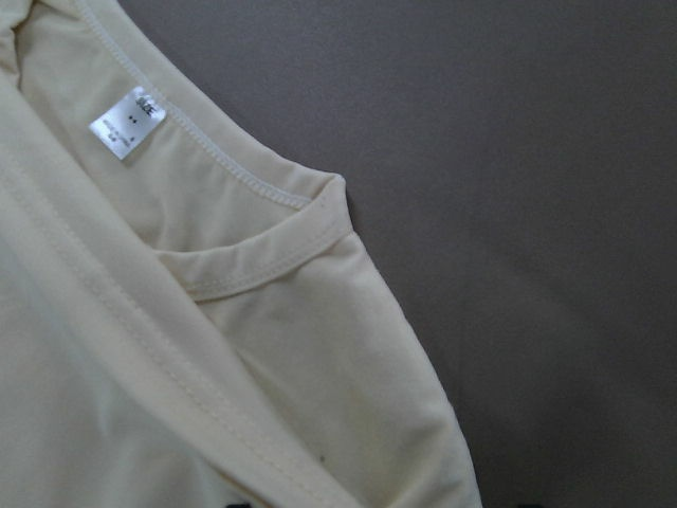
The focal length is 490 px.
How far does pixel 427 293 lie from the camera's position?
0.547 feet

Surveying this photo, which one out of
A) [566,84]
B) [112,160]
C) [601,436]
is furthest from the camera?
[112,160]

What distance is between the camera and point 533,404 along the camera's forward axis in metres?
0.156

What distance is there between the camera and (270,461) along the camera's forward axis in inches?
5.94

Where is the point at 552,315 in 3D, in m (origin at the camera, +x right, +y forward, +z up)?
(0.069, 0.159, -0.021)

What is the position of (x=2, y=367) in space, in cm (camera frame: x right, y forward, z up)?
(-12.8, 18.5, -4.4)

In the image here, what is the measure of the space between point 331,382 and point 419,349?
1.22 inches

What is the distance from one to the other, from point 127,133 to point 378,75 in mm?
101

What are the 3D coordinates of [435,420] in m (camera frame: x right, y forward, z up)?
(0.030, 0.155, -0.053)

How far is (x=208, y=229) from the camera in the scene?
0.598ft

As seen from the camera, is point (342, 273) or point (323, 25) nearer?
point (342, 273)

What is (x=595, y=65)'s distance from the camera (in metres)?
0.172

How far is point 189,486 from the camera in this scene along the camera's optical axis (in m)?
0.163

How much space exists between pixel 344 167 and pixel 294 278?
0.044 metres

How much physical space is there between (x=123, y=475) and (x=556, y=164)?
18.4cm

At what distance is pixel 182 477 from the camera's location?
6.45 inches

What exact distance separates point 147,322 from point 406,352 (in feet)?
0.288

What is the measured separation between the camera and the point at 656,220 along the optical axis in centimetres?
16.0

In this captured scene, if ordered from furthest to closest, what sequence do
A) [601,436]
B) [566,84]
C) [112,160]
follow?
[112,160] → [566,84] → [601,436]

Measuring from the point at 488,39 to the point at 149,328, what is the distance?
0.158m

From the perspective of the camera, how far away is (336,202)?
17.5 centimetres

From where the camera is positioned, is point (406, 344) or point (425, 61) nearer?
point (406, 344)

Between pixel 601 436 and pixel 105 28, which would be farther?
pixel 105 28
